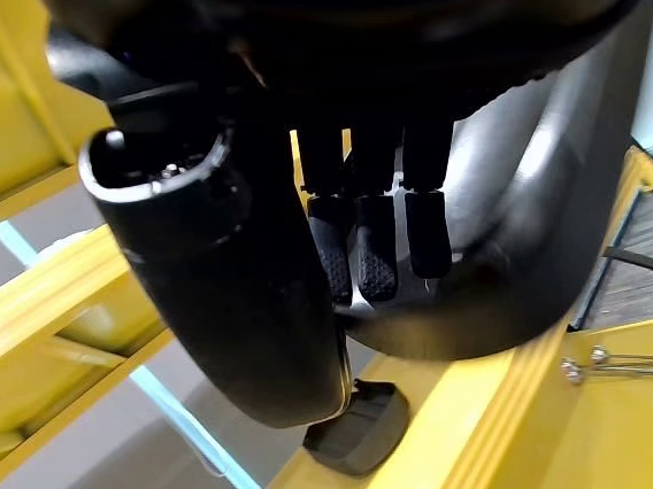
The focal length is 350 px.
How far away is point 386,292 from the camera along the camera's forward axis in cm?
11.4

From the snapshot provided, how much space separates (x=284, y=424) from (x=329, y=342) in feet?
0.103

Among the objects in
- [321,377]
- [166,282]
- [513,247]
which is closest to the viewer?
[166,282]

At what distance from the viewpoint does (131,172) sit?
6.5 centimetres

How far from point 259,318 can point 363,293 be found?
4.8cm

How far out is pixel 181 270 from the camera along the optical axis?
66 millimetres

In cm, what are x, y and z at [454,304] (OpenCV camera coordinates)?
(5.6, 2.6, 14.7)

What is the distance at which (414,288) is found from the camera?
0.475 feet

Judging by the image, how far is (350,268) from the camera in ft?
0.399

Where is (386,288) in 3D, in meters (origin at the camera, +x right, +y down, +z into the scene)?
(0.020, 0.015, 0.114)

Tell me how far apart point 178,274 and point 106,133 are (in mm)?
28

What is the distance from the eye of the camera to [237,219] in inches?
2.49

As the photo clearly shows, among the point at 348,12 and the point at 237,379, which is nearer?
the point at 348,12

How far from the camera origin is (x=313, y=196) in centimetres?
12.3

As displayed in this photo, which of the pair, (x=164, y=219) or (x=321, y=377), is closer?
(x=164, y=219)

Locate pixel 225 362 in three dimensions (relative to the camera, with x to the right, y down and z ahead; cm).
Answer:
(-2.4, 2.8, 8.3)

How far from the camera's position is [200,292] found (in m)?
0.070

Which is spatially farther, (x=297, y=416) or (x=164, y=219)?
(x=297, y=416)

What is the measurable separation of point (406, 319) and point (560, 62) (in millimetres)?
117

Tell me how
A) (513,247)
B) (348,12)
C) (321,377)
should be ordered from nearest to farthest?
(348,12) < (321,377) < (513,247)

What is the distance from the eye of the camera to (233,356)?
82 millimetres

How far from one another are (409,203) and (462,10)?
2.90 inches

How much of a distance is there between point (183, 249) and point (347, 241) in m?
0.063
